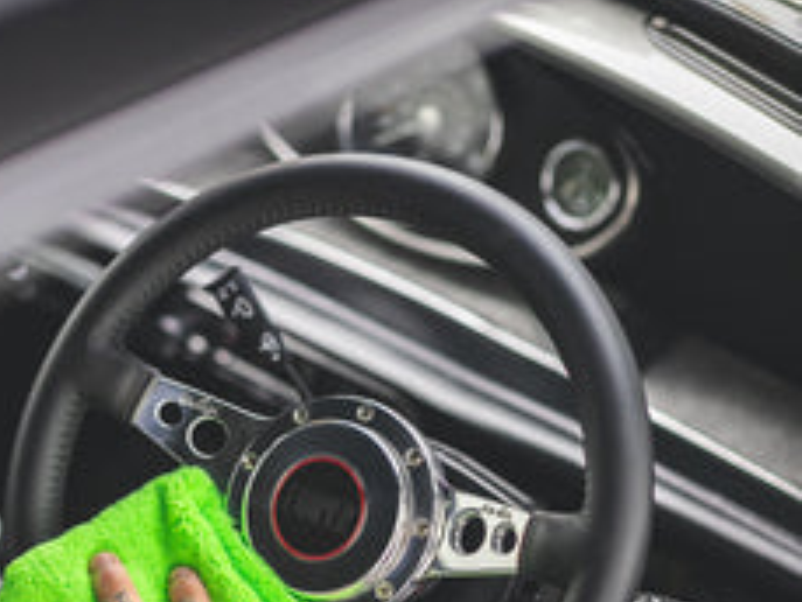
Relative to the camera, the chrome bezel seen at (408, 512) sits at a depth of 109 cm.
Of the gauge cluster seen at (488, 141) and the steering wheel seen at (372, 456), the one with the larger depth is the gauge cluster.
